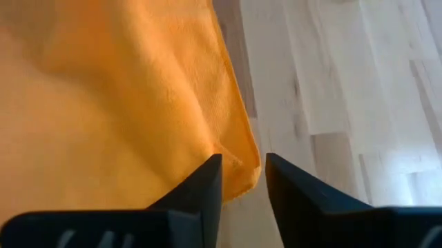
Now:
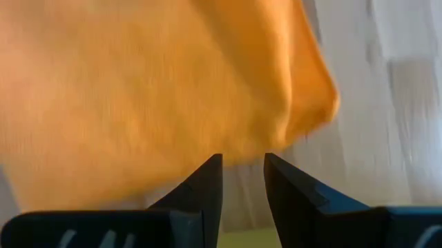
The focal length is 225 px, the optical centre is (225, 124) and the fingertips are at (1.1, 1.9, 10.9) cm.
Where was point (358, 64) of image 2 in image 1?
[286, 136]
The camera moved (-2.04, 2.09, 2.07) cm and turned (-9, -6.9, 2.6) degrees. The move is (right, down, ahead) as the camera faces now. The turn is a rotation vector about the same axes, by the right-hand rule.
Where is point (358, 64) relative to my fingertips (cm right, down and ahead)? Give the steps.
In image 1: (286, 136)
Lens distortion: small
Corrected for the turn = (286, 136) rotated by (9, 6.9, -2.6) degrees = (316, 97)
Disparity in x = 316 - 358 = -42 px
Pixels from centre = 316 - 225 = 91 px
Depth = (focal length * move right - pixels from centre * move ahead) / disparity = (225 * (-2.04) - 91 * 2.07) / (-42) = (-459 - 188.37) / (-42) = -647.37 / (-42) = 15.4 cm
Right of the camera = (x - centre x) * depth / focal length = (358 - 225) * 15.4 / 225 = 9.1 cm
Down from the camera = (y - centre y) * depth / focal length = (64 - 124) * 15.4 / 225 = -4.1 cm
From the fingertips = (right, down, depth) - fingertips = (9.1, -4.1, 15.4) - (1.1, 1.9, 10.9) = (8.0, -6.0, 4.5) cm
Is that point where the fingertips would close? no
